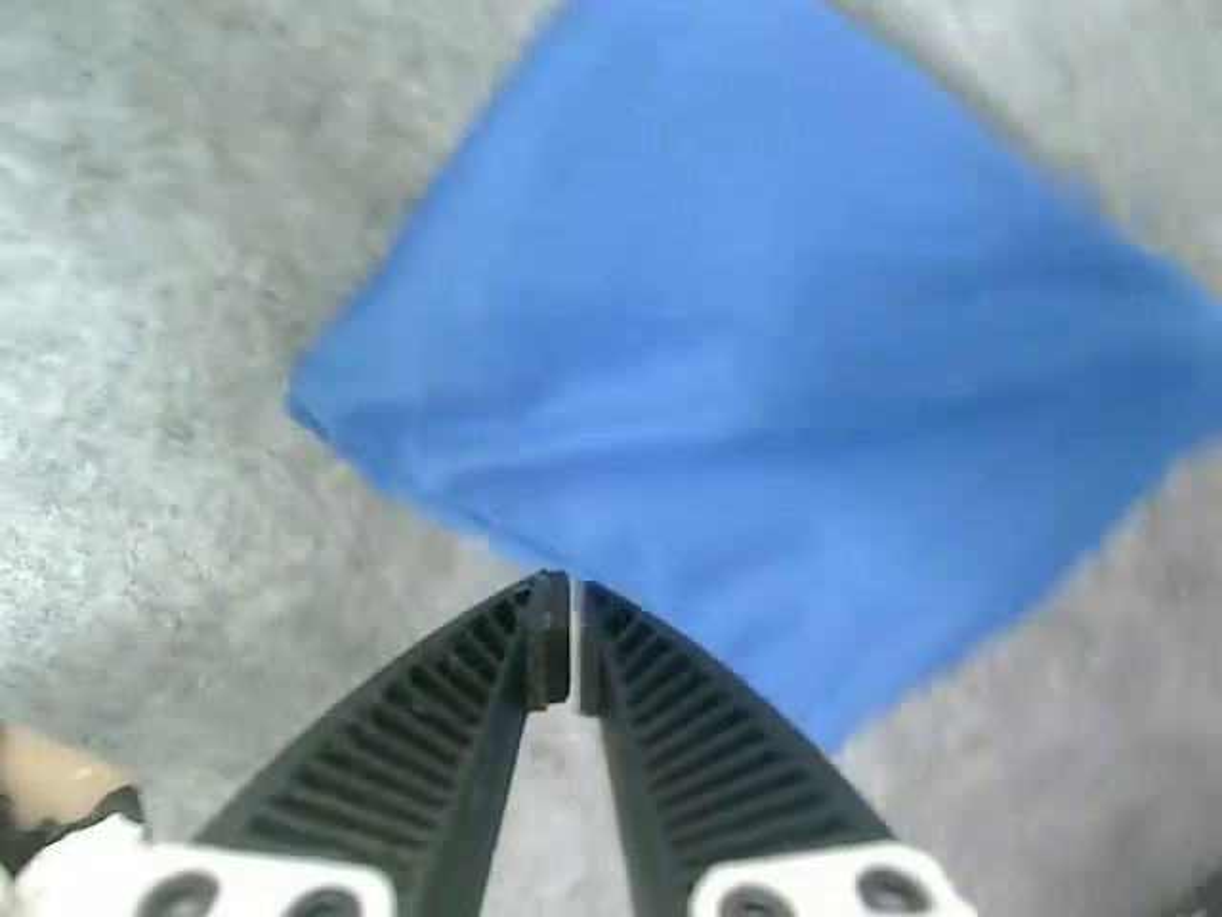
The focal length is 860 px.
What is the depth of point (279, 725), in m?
0.245
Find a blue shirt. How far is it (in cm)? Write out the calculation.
Location: (764, 383)
Edges: (463, 144), (1059, 575)
Apparent size = sqrt((1059 - 463)^2 + (575 - 144)^2) = 736 px
True size: about 18.6 cm
Distance = focal length * true size / apparent size = 860 * 18.6 / 736 = 21.7 cm
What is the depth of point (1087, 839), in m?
0.250
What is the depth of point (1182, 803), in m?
0.246
